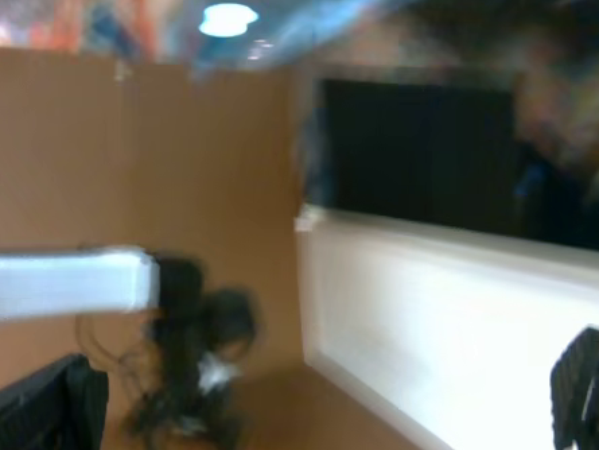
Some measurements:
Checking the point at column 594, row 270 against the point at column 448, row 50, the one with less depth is the point at column 594, row 270.
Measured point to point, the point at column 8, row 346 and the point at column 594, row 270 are 34.9in apart.
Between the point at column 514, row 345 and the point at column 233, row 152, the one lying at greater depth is the point at column 233, row 152.
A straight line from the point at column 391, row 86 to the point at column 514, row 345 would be 27.5in long.
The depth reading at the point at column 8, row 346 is 29.1in.
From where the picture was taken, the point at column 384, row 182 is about 43.6in away.
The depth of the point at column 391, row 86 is 42.5in.
